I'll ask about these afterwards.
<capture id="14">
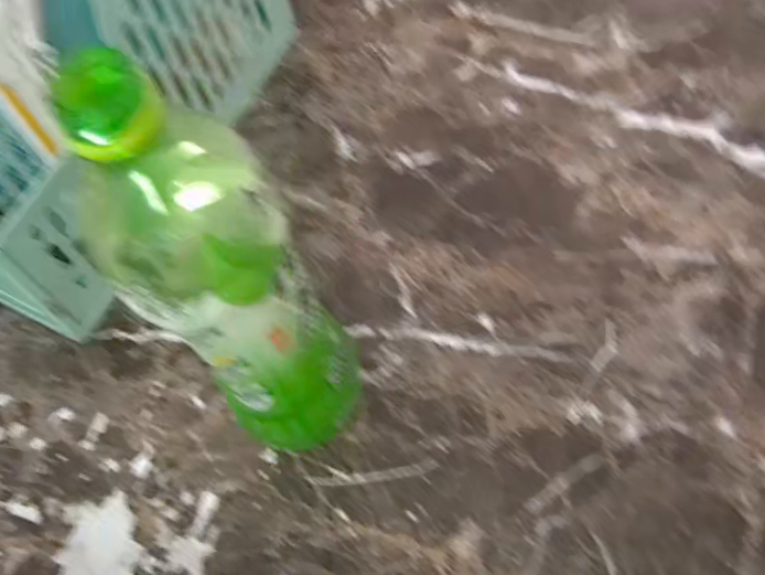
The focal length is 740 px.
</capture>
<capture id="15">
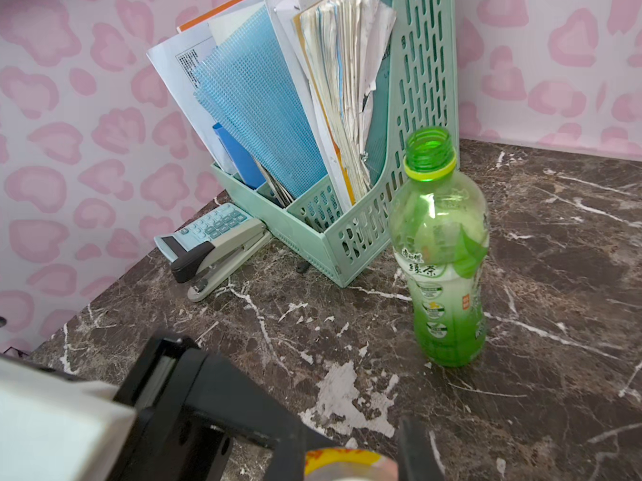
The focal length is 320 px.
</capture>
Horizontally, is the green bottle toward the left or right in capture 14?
left
